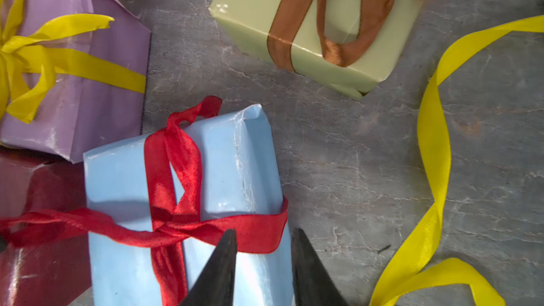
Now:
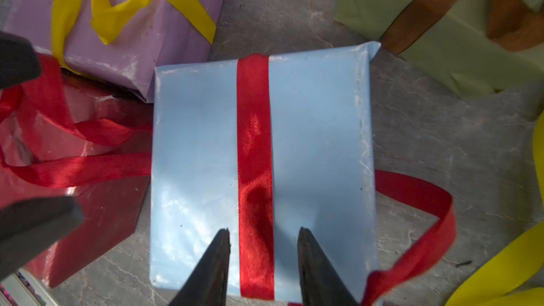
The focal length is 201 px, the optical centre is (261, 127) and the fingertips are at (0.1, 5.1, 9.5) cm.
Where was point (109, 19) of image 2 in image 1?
[23, 104]
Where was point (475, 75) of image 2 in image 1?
[343, 84]
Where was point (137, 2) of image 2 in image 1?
[42, 87]
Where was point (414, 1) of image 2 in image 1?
[269, 37]
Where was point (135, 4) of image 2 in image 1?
[41, 89]
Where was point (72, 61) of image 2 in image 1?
[6, 141]
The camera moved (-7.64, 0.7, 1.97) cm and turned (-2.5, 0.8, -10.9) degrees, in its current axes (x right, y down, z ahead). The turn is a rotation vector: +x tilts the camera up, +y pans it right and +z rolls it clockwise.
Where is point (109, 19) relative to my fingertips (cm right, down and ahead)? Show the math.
In image 1: (23, 104)
Lens distortion: small
Without the rotation = (23, 104) rotated by (2.5, -0.8, 10.9) degrees = (23, 48)
Parallax in x = 23 - 109 = -86 px
Pixels from centre = 23 - 261 = -238 px
Depth = (focal length * move right - pixels from centre * move ahead) / parallax = (201 * (-7.64) - (-238) * 1.97) / (-86) = (-1535.64 - (-468.86)) / (-86) = -1066.78 / (-86) = 12.4 cm
Right of the camera: about -9.4 cm
Down from the camera: about -6.2 cm
From the fingertips = (right, down, depth) - fingertips = (-9.4, -6.2, 12.4) - (0.1, 5.1, 9.5) = (-9.5, -11.3, 2.9) cm
Would closing now pinch that exact spot? no
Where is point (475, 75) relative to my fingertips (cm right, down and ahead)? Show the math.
In image 1: (343, 84)
Lens distortion: small
Without the rotation = (343, 84) rotated by (2.5, -0.8, 10.9) degrees = (348, 91)
Parallax in x = 348 - 475 = -127 px
Pixels from centre = 348 - 261 = 87 px
Depth = (focal length * move right - pixels from centre * move ahead) / parallax = (201 * (-7.64) - 87 * 1.97) / (-127) = (-1535.64 - 171.39) / (-127) = -1707.03 / (-127) = 13.4 cm
Right of the camera: about 14.3 cm
Down from the camera: about -3.3 cm
From the fingertips = (right, down, depth) - fingertips = (14.3, -3.3, 13.4) - (0.1, 5.1, 9.5) = (14.2, -8.4, 3.9) cm
Would closing now pinch that exact spot? no
